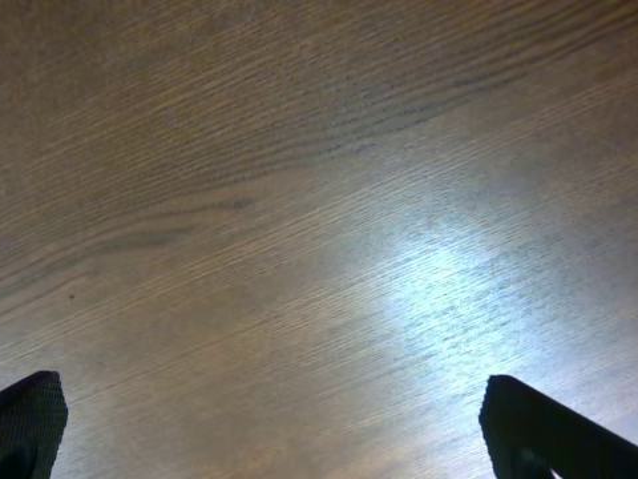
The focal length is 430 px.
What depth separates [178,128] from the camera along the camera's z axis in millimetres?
219

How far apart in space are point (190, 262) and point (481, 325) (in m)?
0.198

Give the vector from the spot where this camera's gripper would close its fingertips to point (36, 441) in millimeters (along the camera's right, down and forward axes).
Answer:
(-45, 5, -15)

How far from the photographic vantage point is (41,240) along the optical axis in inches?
8.81

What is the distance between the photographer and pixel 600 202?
28.9 centimetres

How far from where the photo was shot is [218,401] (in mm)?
285

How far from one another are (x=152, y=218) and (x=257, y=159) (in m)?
0.068

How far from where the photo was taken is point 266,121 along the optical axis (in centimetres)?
22.7

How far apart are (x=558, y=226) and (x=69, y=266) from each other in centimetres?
29.9

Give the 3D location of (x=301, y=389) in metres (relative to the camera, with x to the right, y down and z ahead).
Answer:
(-0.013, 0.102, 0.295)

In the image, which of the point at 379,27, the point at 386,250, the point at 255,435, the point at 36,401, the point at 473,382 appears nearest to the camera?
the point at 36,401

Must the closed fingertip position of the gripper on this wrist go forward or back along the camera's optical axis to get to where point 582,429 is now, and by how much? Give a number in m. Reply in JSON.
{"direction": "back", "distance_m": 0.022}

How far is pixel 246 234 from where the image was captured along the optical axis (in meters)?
0.247

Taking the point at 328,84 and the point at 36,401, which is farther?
the point at 328,84

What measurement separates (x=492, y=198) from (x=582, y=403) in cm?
19.6

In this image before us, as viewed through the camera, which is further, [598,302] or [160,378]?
[598,302]

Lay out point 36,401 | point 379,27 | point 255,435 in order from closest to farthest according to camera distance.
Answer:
point 36,401
point 379,27
point 255,435

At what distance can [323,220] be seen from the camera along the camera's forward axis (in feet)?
0.833

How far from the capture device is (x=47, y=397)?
0.083 m

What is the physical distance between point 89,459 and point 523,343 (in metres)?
0.313

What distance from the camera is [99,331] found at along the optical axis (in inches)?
9.84

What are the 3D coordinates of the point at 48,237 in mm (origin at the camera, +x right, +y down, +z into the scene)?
(-150, -1, 224)

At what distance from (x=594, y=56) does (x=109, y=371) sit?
339 mm

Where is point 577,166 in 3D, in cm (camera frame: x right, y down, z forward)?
(15.4, -4.4, 27.6)

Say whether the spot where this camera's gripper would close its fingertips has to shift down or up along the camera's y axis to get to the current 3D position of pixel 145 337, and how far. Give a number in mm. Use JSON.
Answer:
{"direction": "down", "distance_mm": 26}

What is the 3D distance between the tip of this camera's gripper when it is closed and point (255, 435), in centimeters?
23.5
